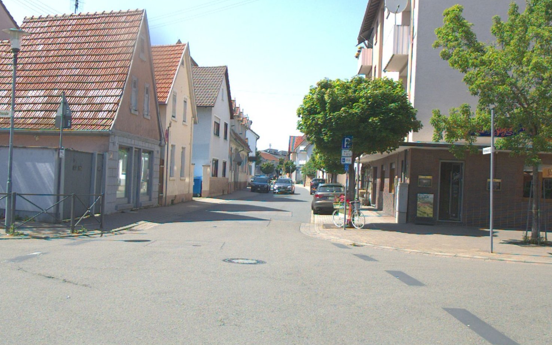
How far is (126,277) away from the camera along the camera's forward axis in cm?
853

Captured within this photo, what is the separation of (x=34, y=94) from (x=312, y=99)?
10568 millimetres

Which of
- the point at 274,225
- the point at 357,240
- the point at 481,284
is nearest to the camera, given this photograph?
the point at 481,284

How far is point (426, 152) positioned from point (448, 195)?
10.3 ft

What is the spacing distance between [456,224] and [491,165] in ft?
8.11

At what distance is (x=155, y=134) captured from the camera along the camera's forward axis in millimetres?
26334

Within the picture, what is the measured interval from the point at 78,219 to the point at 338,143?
8833 mm

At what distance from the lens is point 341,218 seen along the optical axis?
21.6 m

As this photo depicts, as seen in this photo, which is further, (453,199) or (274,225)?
(453,199)

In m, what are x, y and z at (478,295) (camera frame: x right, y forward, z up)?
(2.81, 8.43, -1.62)

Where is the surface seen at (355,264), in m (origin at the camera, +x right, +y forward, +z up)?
(1.47, 11.11, -1.60)

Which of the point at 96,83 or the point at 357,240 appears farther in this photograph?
the point at 96,83

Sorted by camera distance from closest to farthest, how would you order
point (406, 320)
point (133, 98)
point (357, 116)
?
point (406, 320) < point (357, 116) < point (133, 98)

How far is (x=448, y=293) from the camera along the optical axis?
8.34 metres

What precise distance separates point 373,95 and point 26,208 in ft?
36.6

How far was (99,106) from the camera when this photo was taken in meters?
21.3

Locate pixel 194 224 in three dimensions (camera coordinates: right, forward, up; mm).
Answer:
(-2686, 19914, -1626)

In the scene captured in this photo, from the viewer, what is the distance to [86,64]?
23.0 m

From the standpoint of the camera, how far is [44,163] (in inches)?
652

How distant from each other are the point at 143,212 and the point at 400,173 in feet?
35.7

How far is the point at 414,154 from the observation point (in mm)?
23017

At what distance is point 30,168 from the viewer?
1671 cm
